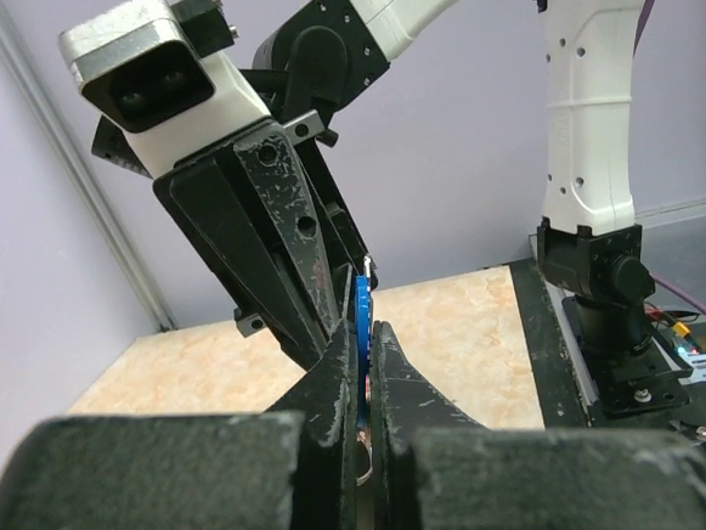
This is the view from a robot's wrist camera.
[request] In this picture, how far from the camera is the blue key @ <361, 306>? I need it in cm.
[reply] 12.8 cm
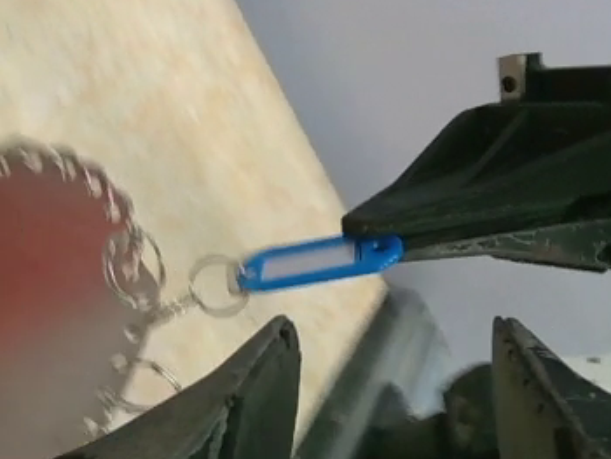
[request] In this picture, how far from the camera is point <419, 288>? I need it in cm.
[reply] 84.4 cm
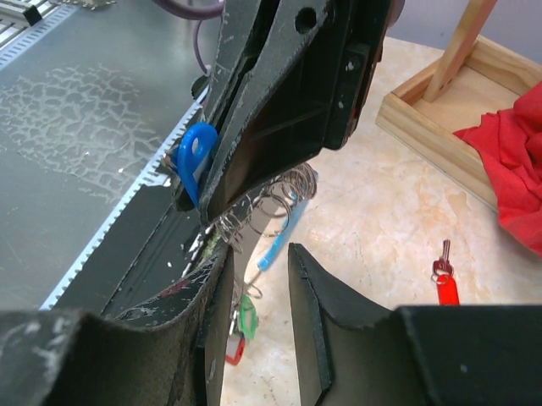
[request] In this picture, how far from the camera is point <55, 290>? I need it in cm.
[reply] 37.1 cm
